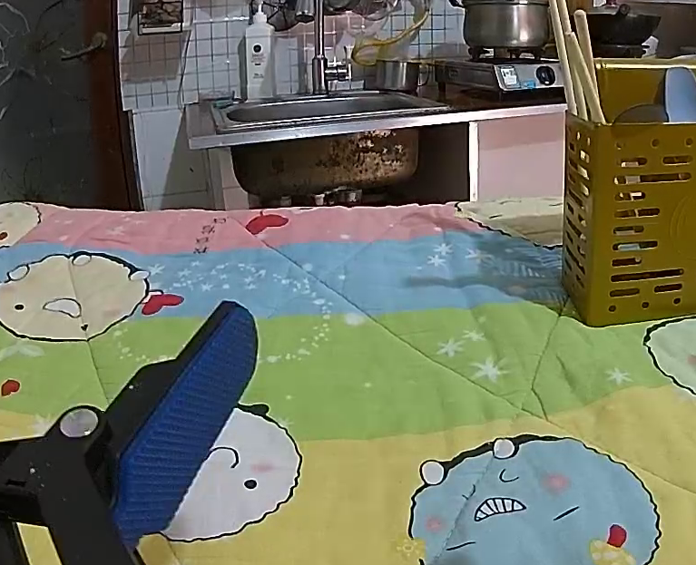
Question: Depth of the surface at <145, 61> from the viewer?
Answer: Approximately 1.452 metres.

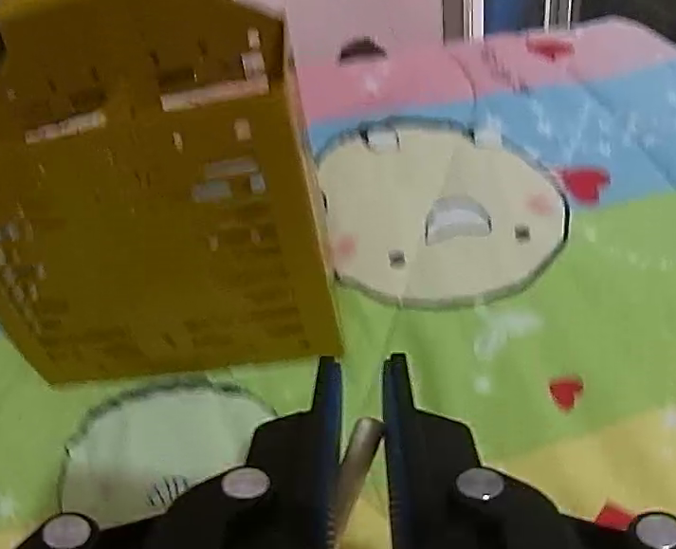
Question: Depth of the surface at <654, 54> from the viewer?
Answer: Approximately 0.366 metres.

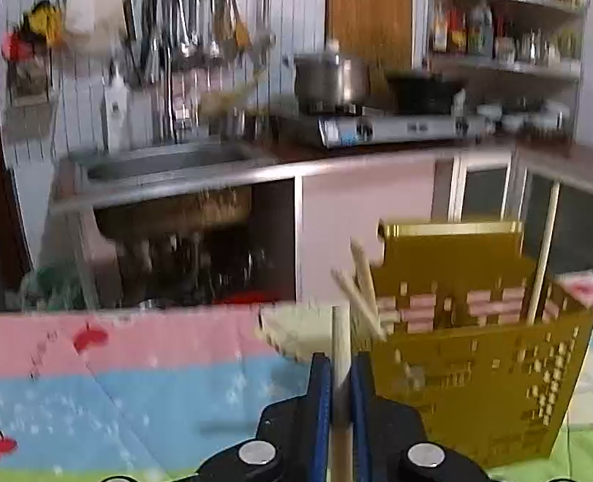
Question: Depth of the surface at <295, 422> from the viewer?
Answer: Approximately 0.090 metres.

